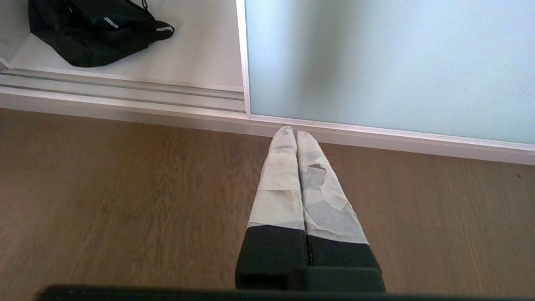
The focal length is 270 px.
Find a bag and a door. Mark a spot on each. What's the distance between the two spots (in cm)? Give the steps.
Bag: pixel (92, 31), depth ~ 76.7 cm
Door: pixel (388, 62), depth ~ 51.7 cm
Gap across the image ~ 76.4 cm
Depth gap = 76.7 - 51.7 = 25.0 cm
Straight-line distance = sqrt(gap across the image**2 + depth gap**2) = sqrt(76.4**2 + 25.0**2) = 80.4 cm
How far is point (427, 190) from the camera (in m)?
0.767
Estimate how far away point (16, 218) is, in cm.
68.4
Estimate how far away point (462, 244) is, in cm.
71.4
